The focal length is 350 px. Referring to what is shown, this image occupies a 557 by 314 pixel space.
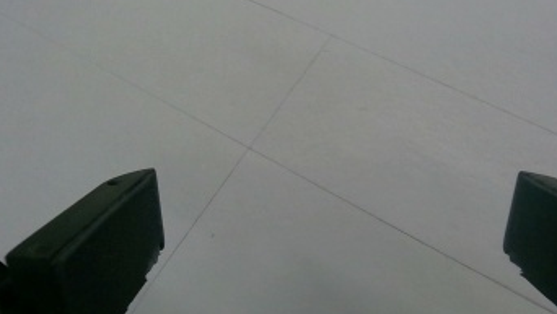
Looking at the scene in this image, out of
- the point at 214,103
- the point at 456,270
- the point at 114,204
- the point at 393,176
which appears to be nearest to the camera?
the point at 114,204

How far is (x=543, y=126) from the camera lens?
0.616 ft

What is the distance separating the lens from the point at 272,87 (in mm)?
208

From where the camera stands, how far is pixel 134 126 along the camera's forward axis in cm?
20.2

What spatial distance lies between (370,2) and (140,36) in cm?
15.1

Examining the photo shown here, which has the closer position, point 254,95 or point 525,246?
point 525,246

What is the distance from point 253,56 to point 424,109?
0.11m

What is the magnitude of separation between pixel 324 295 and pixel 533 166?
12.9 cm

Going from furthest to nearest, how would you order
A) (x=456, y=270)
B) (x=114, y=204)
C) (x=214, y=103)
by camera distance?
(x=214, y=103)
(x=456, y=270)
(x=114, y=204)

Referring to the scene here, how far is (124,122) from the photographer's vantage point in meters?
0.20

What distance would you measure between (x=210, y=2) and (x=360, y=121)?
131 mm

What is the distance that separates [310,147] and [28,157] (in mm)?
152

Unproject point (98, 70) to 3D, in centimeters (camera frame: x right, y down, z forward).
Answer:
(-10.8, -5.2, 22.0)

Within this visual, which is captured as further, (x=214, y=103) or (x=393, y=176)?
(x=214, y=103)

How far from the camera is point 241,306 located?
6.21 inches

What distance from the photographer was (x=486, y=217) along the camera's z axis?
0.17 m

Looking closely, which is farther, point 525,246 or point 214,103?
point 214,103

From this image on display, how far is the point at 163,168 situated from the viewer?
18.9 centimetres

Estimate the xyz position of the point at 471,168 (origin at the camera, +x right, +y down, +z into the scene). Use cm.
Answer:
(10.2, 0.6, 18.0)

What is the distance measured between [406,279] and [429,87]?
0.363 ft

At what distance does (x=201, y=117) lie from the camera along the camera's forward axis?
20.1cm

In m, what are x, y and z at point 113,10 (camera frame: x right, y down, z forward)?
(-0.109, -0.097, 0.241)

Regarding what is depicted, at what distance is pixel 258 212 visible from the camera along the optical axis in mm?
176
